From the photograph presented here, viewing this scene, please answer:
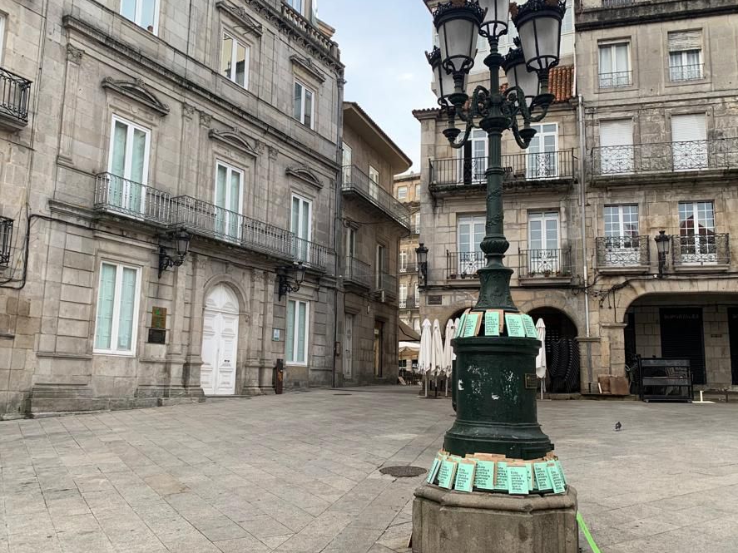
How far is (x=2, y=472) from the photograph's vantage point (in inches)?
263

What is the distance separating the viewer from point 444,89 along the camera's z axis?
5.87 m

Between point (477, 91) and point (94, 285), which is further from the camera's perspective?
point (94, 285)

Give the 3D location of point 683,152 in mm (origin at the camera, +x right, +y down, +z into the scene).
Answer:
(10293, -4051, 19420)

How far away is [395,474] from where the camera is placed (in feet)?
21.6

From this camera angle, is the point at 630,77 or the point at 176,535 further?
the point at 630,77

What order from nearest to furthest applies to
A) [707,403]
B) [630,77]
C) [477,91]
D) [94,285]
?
[477,91] < [94,285] < [707,403] < [630,77]

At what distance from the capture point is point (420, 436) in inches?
372

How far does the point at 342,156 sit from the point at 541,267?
355 inches

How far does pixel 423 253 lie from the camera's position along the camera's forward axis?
20494 millimetres

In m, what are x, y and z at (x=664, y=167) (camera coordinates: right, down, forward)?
(9.65, -3.56, 19.38)

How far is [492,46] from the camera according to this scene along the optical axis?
5171 millimetres

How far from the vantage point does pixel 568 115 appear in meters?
20.8

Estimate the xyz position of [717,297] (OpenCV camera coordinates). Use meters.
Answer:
(11.81, 0.71, 20.01)

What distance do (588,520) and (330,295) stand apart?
17706 mm

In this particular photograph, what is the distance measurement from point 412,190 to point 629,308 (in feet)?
93.1

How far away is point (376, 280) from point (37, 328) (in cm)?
1641

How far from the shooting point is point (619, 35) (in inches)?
819

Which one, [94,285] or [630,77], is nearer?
[94,285]

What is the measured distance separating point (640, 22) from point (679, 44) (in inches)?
60.0

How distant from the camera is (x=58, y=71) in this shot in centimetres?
1329

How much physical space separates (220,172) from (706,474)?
1480cm

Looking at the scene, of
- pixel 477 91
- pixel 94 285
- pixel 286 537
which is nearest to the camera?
pixel 286 537
